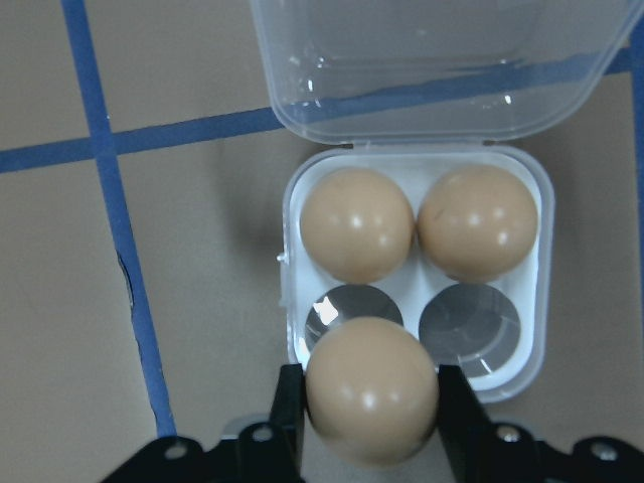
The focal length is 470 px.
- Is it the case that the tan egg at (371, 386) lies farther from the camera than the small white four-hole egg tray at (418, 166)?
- no
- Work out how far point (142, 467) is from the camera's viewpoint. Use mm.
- Approximately 99 mm.
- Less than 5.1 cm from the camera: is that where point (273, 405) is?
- no
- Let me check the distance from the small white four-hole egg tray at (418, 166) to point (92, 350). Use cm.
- It comes to 17.9 cm.
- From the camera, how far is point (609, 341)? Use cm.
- Close to 21.9 cm.
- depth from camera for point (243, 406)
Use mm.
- About 231 mm from the camera.
